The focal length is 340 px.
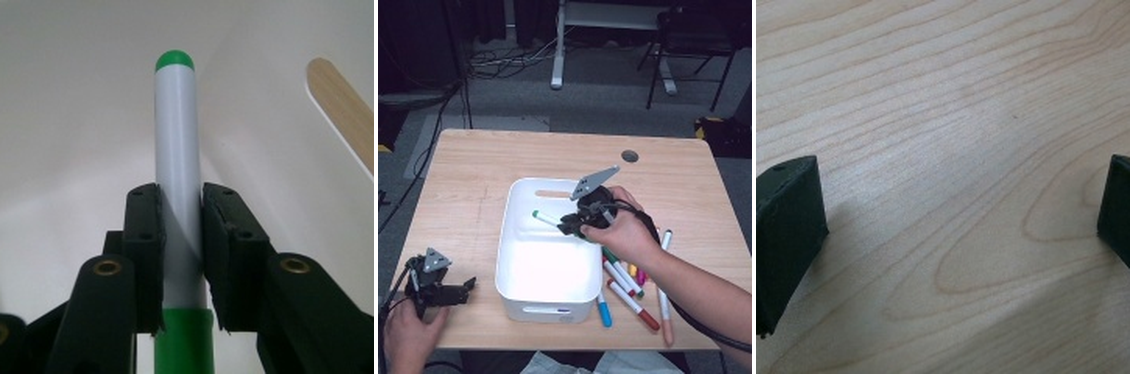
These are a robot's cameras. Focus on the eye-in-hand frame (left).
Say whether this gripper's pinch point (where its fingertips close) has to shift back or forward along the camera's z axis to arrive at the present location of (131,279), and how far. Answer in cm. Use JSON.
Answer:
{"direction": "back", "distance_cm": 4.6}

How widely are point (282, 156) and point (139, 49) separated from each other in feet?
0.374

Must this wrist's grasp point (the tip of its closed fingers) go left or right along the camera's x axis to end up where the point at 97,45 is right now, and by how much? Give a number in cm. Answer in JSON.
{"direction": "left", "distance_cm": 4.2}

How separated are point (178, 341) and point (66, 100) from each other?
0.148 metres

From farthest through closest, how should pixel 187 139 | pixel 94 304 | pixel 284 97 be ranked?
1. pixel 284 97
2. pixel 187 139
3. pixel 94 304

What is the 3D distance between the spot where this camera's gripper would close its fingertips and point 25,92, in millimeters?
114

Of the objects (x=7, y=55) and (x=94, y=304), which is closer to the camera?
(x=94, y=304)

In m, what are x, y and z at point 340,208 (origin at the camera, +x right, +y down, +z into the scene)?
(0.085, 0.012, 0.198)

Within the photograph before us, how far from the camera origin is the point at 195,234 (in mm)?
105

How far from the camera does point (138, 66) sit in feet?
0.629

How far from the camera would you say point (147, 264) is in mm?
76

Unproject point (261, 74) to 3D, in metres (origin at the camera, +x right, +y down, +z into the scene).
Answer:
(0.043, -0.067, 0.207)

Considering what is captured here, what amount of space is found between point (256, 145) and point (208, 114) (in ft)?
0.135

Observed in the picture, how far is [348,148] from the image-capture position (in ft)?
0.592

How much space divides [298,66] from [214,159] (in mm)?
96

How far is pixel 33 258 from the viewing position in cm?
22.6

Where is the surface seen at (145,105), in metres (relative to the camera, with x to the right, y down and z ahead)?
(-0.028, -0.054, 0.221)

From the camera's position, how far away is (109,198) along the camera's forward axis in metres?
0.247

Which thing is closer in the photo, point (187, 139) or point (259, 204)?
point (187, 139)

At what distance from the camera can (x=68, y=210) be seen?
0.784 ft

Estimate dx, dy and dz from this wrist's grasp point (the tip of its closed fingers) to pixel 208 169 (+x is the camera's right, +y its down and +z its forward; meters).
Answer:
(0.019, -0.020, 0.149)

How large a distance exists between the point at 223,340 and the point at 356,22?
0.185 m

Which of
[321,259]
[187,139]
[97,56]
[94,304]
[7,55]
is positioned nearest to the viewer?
[94,304]

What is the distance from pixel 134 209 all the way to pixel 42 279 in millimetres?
166

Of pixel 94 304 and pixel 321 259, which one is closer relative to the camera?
pixel 94 304

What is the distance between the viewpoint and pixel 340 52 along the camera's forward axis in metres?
0.163

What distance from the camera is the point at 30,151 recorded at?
0.207 m
